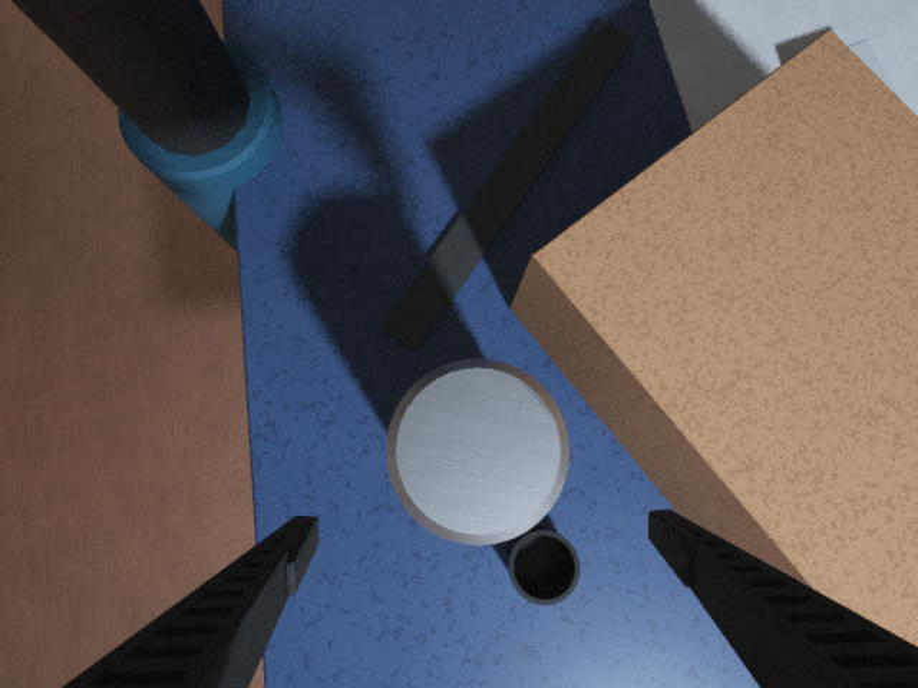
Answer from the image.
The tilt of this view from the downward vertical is 10°.
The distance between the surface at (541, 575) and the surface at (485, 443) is 14.1 cm.
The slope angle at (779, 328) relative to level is 0°.
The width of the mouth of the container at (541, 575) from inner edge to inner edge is 3.0 cm.
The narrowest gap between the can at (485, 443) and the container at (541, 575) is 1.7 cm.
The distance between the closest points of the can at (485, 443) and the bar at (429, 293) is 3.0 cm.
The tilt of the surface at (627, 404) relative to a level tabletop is 90°.
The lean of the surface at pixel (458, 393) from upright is 90°.
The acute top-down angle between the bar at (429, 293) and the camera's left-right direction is 56°.
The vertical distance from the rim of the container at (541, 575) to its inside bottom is 2.6 cm.
